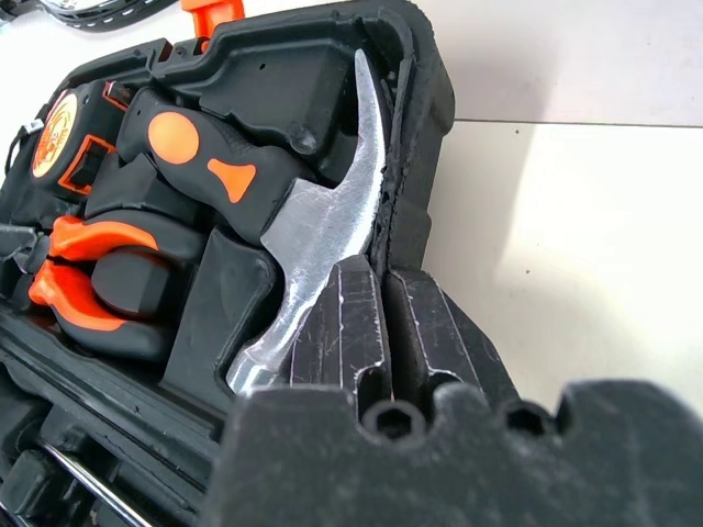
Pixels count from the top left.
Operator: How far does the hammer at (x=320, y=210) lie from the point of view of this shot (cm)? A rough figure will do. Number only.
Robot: 11
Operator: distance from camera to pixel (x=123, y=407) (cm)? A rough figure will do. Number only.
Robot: 13
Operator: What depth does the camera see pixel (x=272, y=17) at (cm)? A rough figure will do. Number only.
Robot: 13
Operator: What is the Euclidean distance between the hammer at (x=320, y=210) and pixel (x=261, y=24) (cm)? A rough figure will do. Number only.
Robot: 6
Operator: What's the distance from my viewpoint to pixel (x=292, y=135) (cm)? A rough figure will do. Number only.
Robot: 12
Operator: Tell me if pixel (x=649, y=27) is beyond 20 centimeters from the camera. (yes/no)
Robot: no
